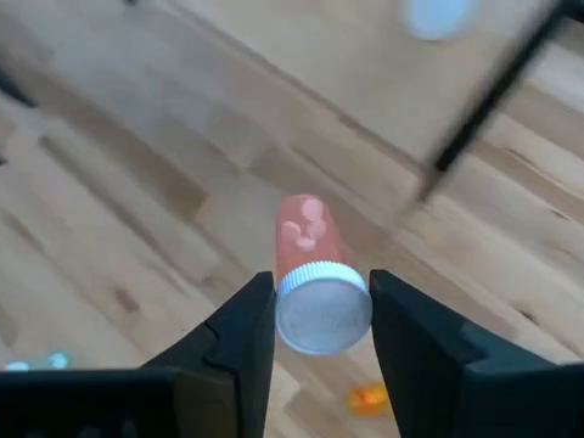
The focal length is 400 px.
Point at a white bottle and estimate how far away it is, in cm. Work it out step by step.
Location: (433, 28)
Endpoints: (403, 20), (467, 20)
Apparent size = 467 − 403 = 64 px
True size ≈ 5.8 cm
Depth = focal length × true size ÷ apparent size = 400 × 5.8 ÷ 64 = 36.2 cm
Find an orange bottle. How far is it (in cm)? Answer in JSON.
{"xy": [325, 304], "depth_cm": 9.9}
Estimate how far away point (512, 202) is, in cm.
34.3
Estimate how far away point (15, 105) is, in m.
0.489
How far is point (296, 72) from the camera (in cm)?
39.7
